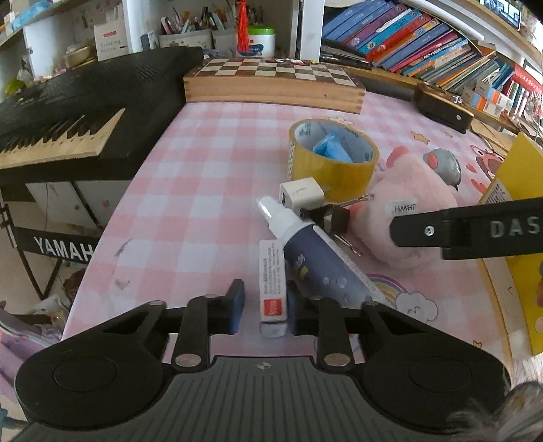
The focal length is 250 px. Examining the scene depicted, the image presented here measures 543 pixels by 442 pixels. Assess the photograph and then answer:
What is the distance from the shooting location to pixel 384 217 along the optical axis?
15.3 cm

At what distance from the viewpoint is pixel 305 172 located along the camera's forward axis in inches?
8.57

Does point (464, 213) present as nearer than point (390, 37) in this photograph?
Yes

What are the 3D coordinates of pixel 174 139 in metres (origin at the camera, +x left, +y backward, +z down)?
(0.110, -0.293, -0.108)

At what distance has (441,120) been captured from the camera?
0.39m

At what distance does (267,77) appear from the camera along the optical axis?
33.4cm

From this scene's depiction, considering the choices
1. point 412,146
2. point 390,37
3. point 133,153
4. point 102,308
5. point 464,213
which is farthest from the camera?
point 390,37

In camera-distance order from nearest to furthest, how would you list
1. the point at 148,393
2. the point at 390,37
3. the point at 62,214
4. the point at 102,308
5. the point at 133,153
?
the point at 148,393
the point at 102,308
the point at 133,153
the point at 390,37
the point at 62,214

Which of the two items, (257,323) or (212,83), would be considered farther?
(212,83)

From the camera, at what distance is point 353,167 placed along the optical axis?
202 mm

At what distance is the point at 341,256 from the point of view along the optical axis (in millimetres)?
152

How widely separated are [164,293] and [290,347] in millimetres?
93

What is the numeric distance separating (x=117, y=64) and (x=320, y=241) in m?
0.56

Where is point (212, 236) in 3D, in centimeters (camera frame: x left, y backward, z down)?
(4.0, -20.0, 0.8)

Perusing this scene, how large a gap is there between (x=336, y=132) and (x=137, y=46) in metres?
0.56

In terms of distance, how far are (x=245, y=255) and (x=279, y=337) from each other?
6.7cm

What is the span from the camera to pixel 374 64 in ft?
1.55

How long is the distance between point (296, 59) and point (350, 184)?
38.4 cm

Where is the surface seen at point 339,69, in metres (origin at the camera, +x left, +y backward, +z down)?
(-0.144, -0.392, -0.290)

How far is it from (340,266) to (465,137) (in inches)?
19.13

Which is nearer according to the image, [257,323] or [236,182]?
[257,323]

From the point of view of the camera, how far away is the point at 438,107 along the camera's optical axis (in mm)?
374

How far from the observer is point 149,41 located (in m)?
0.48
